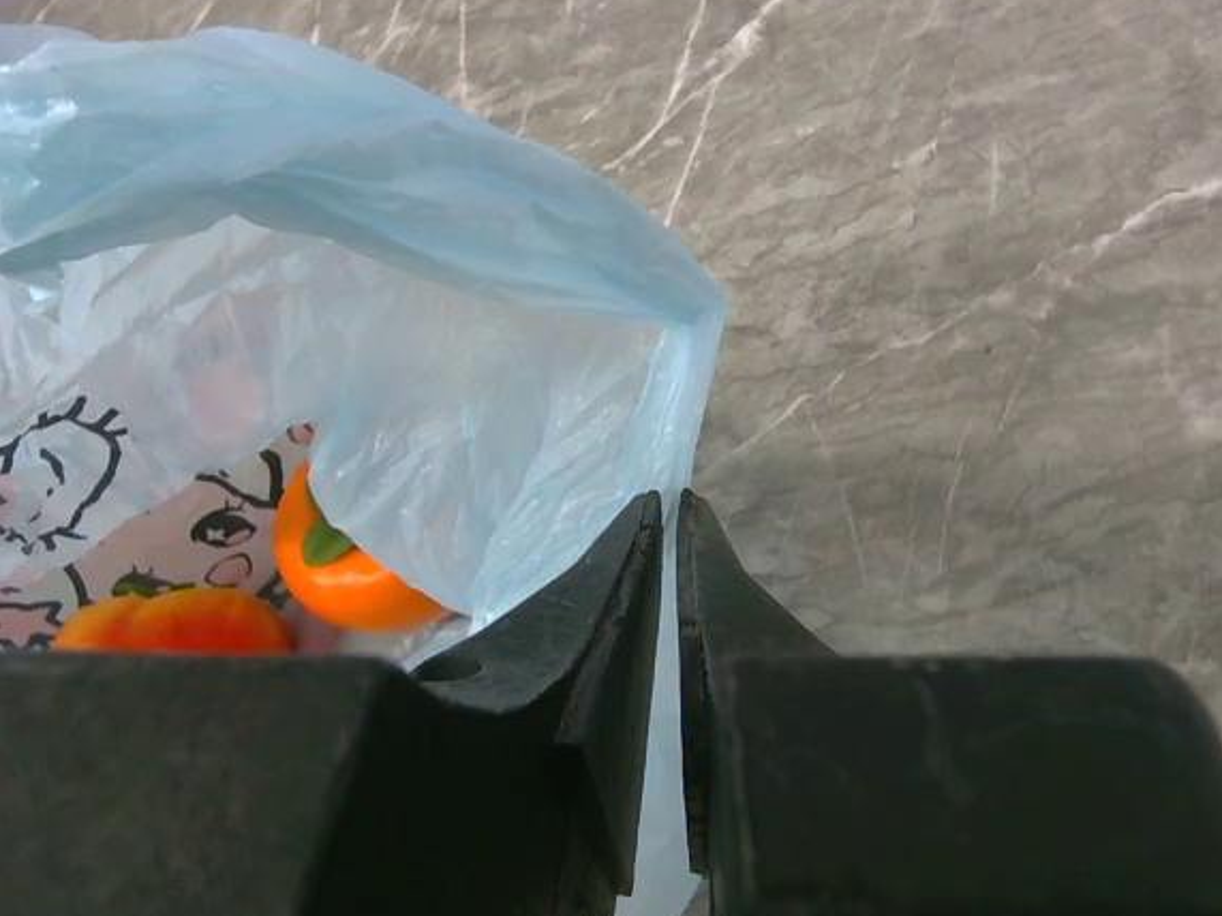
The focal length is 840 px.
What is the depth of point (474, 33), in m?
0.43
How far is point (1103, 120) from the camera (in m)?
0.28
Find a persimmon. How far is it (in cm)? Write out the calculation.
Location: (330, 576)
Opposite edges: (279, 508), (396, 630)
Span in pixels = sqrt((396 - 279)^2 + (630 - 508)^2) = 169 px
Real span: about 6.0 cm
Depth = focal length * real span / span in pixels = 840 * 6.0 / 169 = 29.8 cm
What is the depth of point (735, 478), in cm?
29.2
